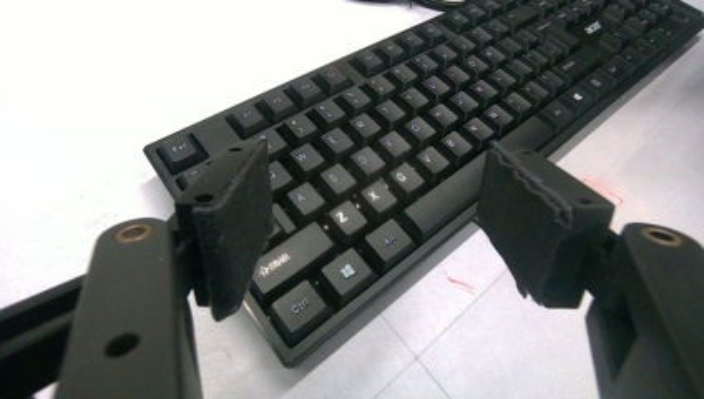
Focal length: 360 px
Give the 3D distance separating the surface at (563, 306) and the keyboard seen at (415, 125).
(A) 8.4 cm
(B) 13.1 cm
B
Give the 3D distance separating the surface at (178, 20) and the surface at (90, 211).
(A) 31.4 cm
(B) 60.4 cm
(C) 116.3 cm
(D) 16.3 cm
D
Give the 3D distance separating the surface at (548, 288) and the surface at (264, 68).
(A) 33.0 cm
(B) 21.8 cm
B
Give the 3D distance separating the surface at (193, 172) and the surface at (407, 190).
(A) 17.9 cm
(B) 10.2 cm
B
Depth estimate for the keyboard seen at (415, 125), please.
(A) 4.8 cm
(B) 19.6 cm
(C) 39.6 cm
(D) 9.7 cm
B
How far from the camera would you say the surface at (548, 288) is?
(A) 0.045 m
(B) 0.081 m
B
